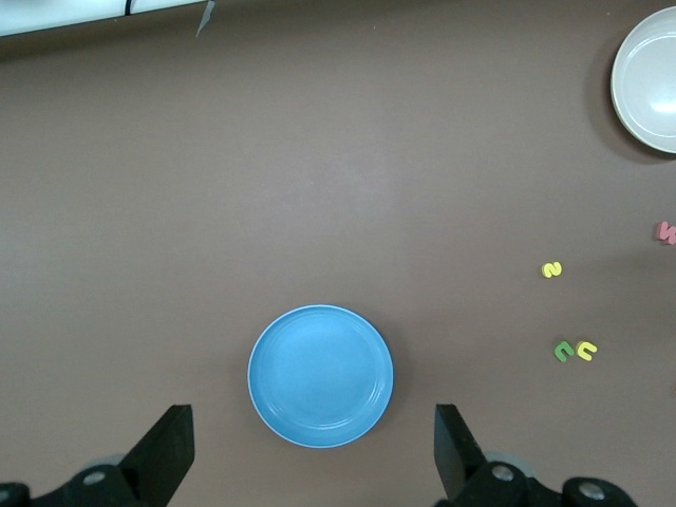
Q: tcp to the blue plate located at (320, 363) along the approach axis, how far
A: 39.9 cm
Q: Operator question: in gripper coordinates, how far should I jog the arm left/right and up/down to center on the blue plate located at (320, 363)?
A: left 1.9 cm / down 12.1 cm
